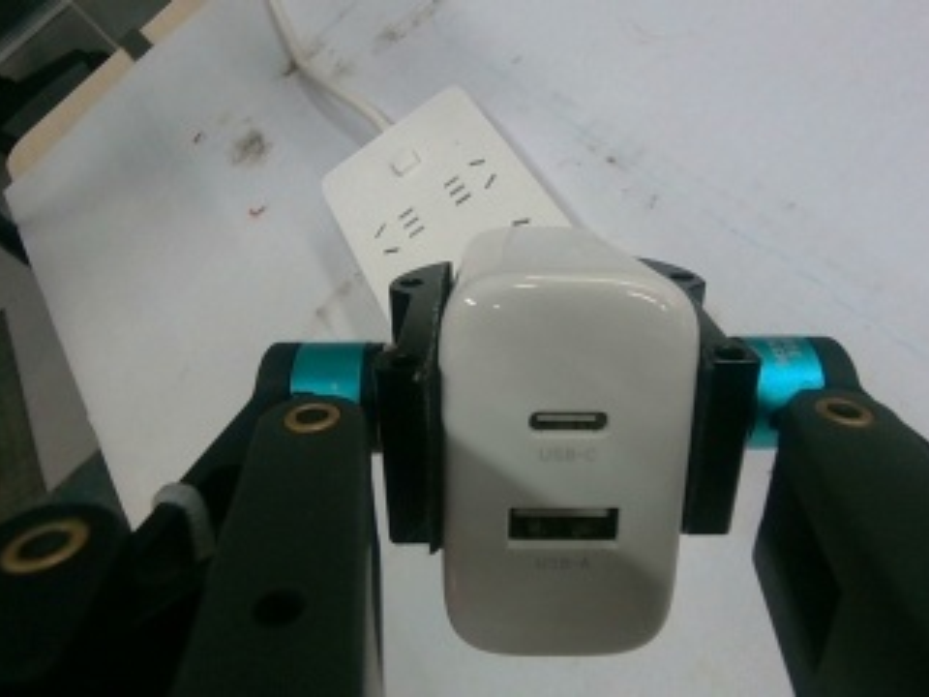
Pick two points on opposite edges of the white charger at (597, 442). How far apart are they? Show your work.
Physical size: about 3.2 cm
Edges: (448, 442), (686, 442)
Size in pixels = 686 - 448 = 238 px
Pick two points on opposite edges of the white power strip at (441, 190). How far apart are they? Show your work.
Physical size: about 8.4 cm
Edges: (350, 240), (511, 154)
Size in pixels = sqrt((511 - 350)^2 + (240 - 154)^2) = 183 px
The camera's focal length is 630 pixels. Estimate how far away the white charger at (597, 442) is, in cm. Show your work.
Depth = focal length * physical size / size in pixels = 630 * 3.2 / 238 = 8.5 cm
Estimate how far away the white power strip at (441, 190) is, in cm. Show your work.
Depth = focal length * physical size / size in pixels = 630 * 8.4 / 183 = 28.9 cm
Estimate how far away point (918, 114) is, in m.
0.254
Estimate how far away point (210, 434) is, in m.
0.317
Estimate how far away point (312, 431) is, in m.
0.074
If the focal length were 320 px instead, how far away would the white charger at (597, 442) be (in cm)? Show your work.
Depth = focal length * physical size / size in pixels = 320 * 3.2 / 238 = 4.3 cm
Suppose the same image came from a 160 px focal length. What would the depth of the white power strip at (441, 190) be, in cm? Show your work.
Depth = focal length * physical size / size in pixels = 160 * 8.4 / 183 = 7.3 cm
